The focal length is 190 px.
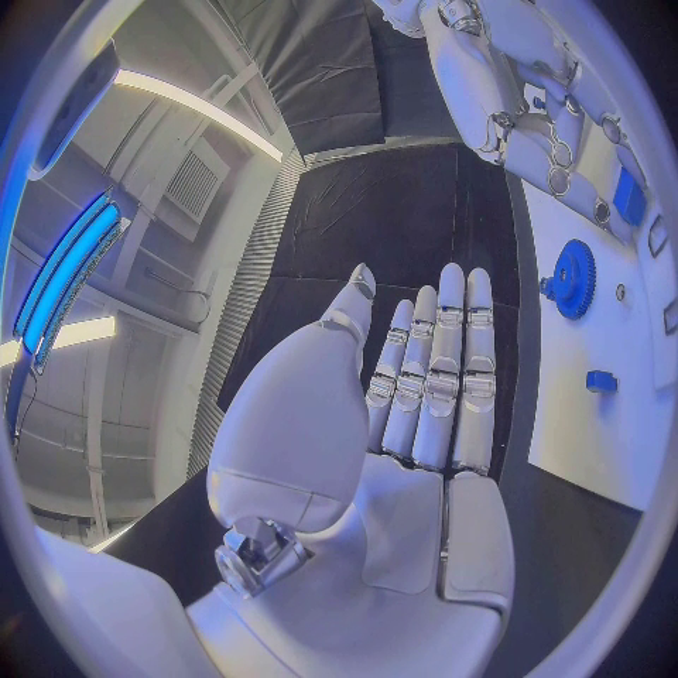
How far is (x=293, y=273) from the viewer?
1.03m

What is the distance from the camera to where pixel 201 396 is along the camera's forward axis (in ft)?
4.27

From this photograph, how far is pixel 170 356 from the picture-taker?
4.397ft

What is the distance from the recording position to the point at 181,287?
1.61 metres

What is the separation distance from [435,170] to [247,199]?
1727 millimetres

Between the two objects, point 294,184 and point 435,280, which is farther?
point 294,184

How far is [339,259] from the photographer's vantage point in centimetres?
88.6

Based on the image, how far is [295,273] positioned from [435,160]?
894mm

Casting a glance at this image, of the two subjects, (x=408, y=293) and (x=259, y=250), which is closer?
(x=408, y=293)

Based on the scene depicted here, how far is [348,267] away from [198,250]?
187.3 centimetres

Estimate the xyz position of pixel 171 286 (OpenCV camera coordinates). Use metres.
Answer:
(-1.827, -0.481, 1.549)

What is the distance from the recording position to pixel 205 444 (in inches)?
45.35

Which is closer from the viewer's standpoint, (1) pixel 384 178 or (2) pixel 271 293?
(1) pixel 384 178

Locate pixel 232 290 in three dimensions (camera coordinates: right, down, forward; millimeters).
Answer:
(-883, -334, 1381)

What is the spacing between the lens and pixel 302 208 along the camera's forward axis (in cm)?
113.1

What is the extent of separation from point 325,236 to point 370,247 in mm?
288

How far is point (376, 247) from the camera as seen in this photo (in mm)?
798
